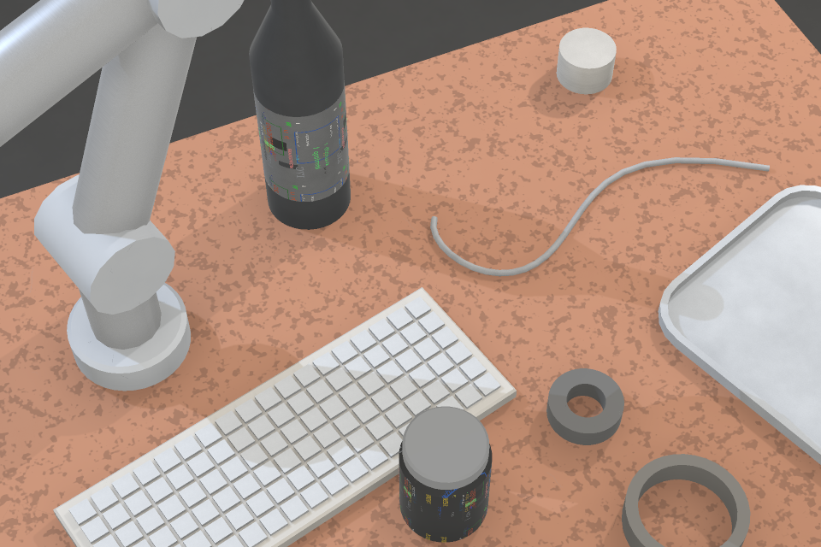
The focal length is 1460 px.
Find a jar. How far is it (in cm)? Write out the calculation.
Position in the image: (445, 474)
Opposite edges: (399, 474), (490, 474)
Size in pixels = 490 - 399 = 91 px
Physical size: about 6.7 cm
Distance from the camera = focal length * physical size / size in pixels = 1460 * 6.7 / 91 = 107.5 cm
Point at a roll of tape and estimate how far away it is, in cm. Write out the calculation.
Position in the image: (580, 425)
Opposite edges: (579, 444), (591, 369)
Size in pixels = sqrt((591 - 579)^2 + (444 - 369)^2) = 76 px
Physical size: about 6.5 cm
Distance from the camera = focal length * physical size / size in pixels = 1460 * 6.5 / 76 = 124.9 cm
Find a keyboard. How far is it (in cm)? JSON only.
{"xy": [294, 440], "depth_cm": 116.6}
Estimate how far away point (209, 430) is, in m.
1.17
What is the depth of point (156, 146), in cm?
104.7
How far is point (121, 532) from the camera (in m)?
1.12
